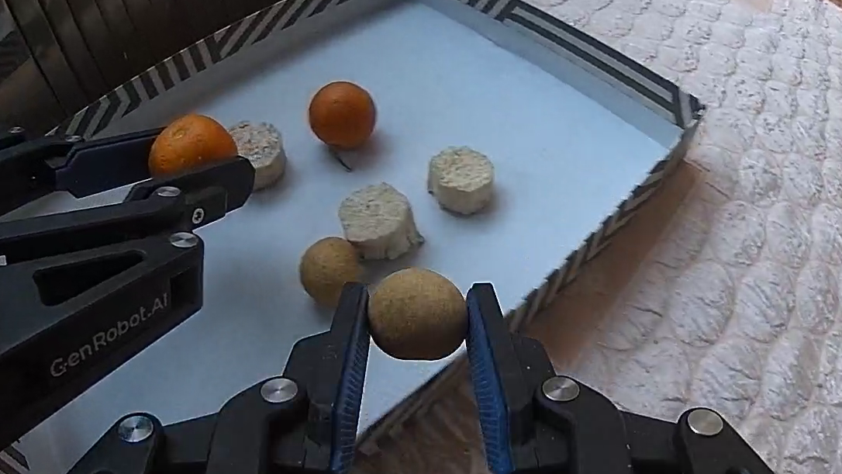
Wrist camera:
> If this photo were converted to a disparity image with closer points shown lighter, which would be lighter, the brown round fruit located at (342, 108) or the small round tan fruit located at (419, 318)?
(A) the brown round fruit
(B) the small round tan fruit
(B) the small round tan fruit
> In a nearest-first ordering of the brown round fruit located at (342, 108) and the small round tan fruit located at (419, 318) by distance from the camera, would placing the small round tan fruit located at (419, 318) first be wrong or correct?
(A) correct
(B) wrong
(A) correct
